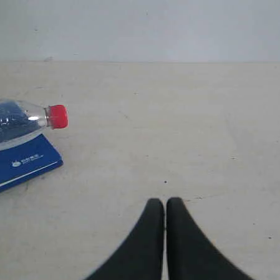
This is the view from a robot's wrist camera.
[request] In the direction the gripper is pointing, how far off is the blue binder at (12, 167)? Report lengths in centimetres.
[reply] 23.6 centimetres in the pointing direction.
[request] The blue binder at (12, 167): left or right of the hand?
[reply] Hmm, left.
